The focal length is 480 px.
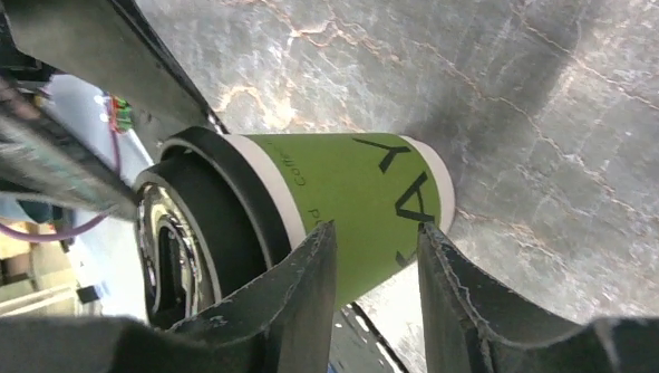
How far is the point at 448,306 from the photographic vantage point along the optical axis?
0.084 meters

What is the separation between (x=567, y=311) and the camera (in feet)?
0.631

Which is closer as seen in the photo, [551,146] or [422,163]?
[551,146]

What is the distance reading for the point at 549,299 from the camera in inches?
7.81

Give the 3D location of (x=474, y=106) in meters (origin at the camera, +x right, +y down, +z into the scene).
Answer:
(0.065, -0.035, 0.208)

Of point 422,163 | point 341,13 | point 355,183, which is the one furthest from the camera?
point 341,13

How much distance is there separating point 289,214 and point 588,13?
128 millimetres

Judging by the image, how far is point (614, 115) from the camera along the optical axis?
163 mm

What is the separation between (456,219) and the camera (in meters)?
0.228

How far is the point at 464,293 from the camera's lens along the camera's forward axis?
87 mm

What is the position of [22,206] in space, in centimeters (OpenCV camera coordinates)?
(-50.6, 3.2, 85.7)

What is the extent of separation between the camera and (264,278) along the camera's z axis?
0.330ft

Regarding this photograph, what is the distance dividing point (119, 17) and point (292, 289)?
0.122 metres

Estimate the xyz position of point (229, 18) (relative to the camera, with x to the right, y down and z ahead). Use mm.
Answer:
(-71, -120, 352)

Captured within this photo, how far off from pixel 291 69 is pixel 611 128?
197 mm

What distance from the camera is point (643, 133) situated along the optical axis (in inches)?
6.17

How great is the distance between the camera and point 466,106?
21.1 centimetres

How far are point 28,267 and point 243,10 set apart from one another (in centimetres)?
588.4

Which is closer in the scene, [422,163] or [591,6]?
[591,6]

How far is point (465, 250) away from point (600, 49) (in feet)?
0.355

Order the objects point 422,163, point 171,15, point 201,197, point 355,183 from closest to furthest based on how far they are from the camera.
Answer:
point 201,197, point 355,183, point 422,163, point 171,15

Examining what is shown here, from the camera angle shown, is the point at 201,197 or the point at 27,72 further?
the point at 27,72

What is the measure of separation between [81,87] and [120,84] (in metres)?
0.532
